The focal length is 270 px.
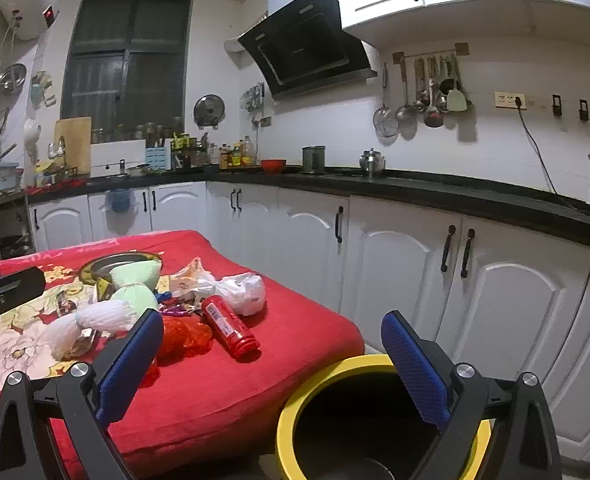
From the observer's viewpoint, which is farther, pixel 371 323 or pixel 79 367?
pixel 371 323

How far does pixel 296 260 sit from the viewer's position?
1.165 m

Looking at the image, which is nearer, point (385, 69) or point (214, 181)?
point (385, 69)

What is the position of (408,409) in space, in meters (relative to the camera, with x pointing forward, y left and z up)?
(0.343, -0.189, -0.271)

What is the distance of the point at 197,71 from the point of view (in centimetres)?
201.0

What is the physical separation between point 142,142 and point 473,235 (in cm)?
229.3

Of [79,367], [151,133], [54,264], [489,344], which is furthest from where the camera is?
[151,133]

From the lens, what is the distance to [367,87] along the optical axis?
1.302 metres

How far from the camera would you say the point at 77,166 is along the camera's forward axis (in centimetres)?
152.1

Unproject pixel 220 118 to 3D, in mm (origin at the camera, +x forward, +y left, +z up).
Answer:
(2228, 668, 1124)

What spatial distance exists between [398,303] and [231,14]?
9.767 ft

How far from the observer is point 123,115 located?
69.91 inches

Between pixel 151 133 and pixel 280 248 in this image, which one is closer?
pixel 280 248

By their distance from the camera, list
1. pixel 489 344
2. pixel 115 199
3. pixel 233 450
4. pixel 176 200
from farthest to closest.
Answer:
pixel 176 200 → pixel 115 199 → pixel 489 344 → pixel 233 450

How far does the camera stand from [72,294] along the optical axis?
13.95 inches

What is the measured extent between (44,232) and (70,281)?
1277 millimetres

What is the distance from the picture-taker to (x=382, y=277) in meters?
0.827

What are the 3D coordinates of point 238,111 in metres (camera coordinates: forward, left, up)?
(2.324, 0.517, 1.228)

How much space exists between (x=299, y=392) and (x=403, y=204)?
601 millimetres

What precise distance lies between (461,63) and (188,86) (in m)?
2.146

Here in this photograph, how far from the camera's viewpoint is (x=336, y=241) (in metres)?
0.961

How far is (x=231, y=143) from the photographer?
7.693 feet

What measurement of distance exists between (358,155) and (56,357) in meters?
1.550
